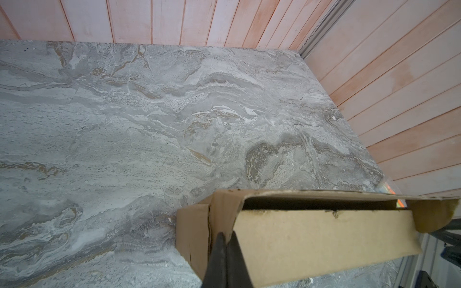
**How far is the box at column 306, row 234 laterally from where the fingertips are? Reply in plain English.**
I need to move sideways to line up with the box, and the move is 7cm to the right.

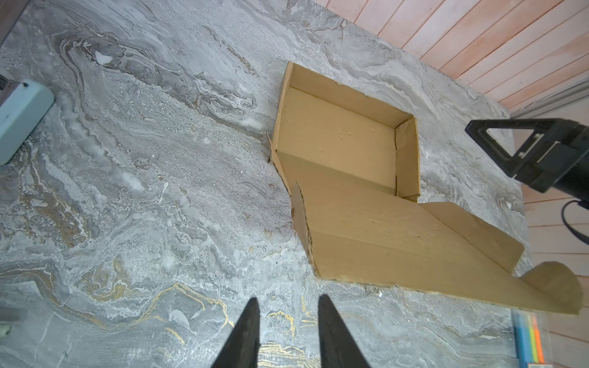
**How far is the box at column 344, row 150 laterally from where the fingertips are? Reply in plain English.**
I need to move sideways to line up with the box, and the move is 12cm to the right.

